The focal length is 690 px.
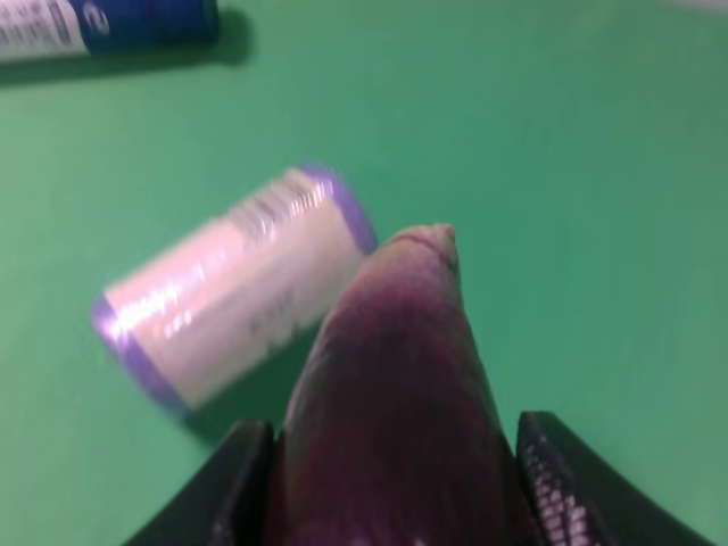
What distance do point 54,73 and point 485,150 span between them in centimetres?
24.9

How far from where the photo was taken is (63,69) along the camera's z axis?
0.403 metres

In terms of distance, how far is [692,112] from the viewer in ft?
1.243

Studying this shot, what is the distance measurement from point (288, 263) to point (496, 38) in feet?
0.722

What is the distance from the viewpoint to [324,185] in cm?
28.6

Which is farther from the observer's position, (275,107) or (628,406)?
(275,107)

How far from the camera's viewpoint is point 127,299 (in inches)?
10.39

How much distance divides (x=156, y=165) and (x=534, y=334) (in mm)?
213

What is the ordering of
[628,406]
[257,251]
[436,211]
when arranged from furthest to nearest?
[436,211] > [628,406] > [257,251]

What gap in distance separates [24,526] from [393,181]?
227mm

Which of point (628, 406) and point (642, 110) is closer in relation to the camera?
point (628, 406)

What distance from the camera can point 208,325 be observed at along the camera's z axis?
26.3cm

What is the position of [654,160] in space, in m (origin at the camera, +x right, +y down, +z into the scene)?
(0.149, -0.059, 0.363)

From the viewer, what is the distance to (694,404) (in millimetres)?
298

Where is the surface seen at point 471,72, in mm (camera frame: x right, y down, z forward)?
(60, -116, 397)

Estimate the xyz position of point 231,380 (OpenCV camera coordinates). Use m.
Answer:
(-0.055, 0.043, 0.283)

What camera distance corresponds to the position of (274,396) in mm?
305

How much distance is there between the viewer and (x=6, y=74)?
40.2 centimetres

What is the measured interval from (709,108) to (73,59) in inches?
14.11

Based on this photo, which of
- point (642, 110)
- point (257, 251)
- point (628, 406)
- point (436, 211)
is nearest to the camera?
point (257, 251)

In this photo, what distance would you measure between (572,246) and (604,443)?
0.097m

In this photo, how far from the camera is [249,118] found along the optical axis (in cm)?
38.4

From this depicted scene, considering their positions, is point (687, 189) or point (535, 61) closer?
point (687, 189)
